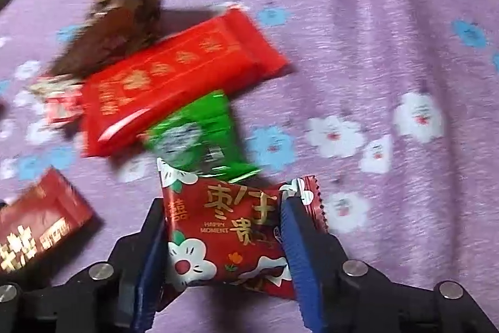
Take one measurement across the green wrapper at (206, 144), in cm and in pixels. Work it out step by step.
Physical span ≈ 3.6 cm
Edge pixels: (164, 162), (238, 131)
Span in the image = √((238 - 164)² + (162 - 131)²) = 80 px
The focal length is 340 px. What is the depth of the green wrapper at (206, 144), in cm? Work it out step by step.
Distance = focal length · physical span / span in the image = 340 · 3.6 / 80 = 15.3 cm
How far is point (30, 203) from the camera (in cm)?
14.5
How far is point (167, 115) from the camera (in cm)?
16.0
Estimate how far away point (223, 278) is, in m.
0.10
